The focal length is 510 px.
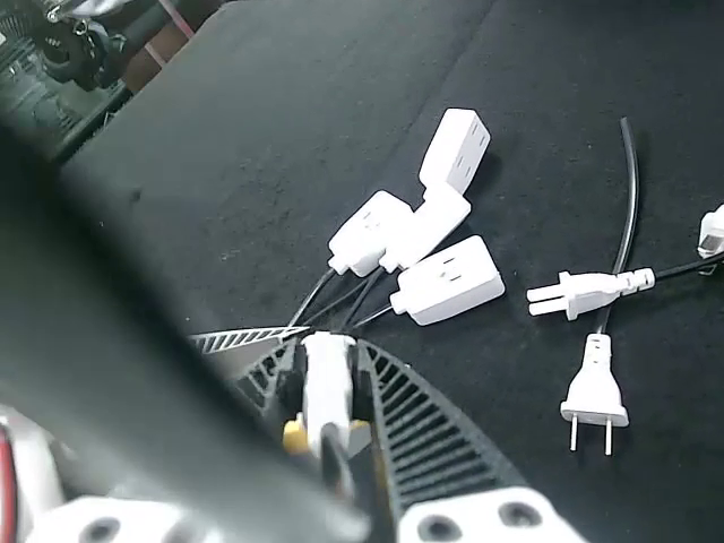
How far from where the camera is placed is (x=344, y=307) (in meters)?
0.278

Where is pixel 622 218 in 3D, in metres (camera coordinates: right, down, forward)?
(0.122, -0.020, 0.236)

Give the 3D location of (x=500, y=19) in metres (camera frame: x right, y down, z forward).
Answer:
(0.094, -0.158, 0.334)

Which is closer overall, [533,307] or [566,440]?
[566,440]

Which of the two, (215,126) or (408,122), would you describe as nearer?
(408,122)

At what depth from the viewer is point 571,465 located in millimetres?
198

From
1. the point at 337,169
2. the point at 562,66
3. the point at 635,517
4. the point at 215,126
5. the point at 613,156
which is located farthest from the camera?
the point at 215,126

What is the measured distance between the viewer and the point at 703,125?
0.789 ft

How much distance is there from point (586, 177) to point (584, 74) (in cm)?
7.0

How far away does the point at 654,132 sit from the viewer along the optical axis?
0.250 meters

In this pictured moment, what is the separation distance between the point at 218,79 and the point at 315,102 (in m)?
0.124

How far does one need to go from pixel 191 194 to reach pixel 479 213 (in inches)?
8.78

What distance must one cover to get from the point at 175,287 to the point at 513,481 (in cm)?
30.1

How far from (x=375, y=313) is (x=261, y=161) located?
0.163 meters

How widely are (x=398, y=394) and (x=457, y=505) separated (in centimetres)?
3.0

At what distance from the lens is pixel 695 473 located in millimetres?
180

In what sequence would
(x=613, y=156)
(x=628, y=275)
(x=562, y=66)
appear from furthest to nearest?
(x=562, y=66)
(x=613, y=156)
(x=628, y=275)

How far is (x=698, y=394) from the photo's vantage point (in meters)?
0.191

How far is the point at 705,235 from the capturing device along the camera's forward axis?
21.2 cm

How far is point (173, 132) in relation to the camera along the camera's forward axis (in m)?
0.441

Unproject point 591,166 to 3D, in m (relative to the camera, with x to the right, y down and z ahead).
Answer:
(0.116, -0.048, 0.255)

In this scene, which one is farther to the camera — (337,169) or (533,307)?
(337,169)

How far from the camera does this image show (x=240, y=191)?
36.4cm
